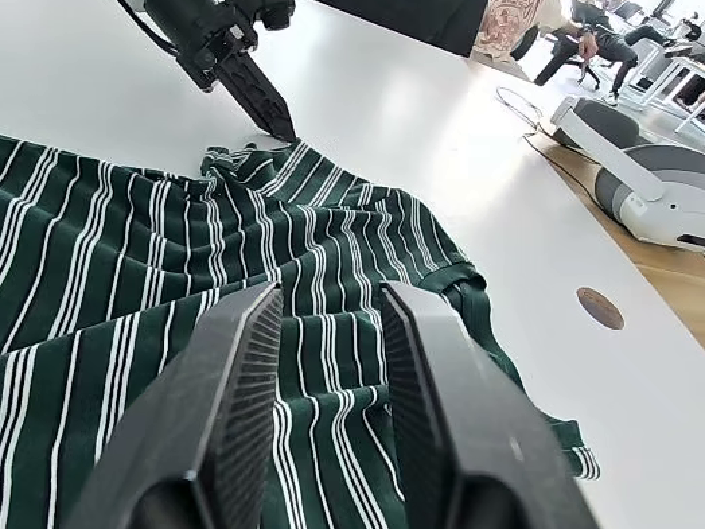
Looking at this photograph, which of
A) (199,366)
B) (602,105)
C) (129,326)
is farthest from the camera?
(602,105)

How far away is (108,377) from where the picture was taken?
17.4 cm

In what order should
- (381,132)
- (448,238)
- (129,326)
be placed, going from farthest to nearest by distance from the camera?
(381,132) > (448,238) > (129,326)

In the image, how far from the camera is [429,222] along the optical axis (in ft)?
1.16

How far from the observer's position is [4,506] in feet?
0.45

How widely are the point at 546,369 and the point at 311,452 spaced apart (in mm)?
194

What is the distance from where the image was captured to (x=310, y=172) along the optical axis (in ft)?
1.15

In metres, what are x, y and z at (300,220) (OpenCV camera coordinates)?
(-0.037, -0.032, 0.290)

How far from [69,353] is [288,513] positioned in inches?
4.57

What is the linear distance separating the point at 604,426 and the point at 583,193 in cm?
37.9

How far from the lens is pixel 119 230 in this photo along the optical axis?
239mm

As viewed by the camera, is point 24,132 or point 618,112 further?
point 618,112

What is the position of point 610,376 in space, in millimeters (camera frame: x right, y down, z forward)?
(198, 86, 322)

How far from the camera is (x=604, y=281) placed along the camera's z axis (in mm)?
423

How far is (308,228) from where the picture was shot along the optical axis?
11.45 inches

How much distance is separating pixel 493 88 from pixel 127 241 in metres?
0.71

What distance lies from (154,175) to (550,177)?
501mm

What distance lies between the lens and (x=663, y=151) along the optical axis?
52.4 centimetres

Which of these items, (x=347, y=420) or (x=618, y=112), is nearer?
(x=347, y=420)

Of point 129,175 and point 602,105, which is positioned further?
point 602,105

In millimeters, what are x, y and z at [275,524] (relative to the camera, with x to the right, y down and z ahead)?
(-32, 106, 165)

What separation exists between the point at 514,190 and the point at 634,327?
193mm

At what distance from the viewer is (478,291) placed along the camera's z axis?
1.033 feet
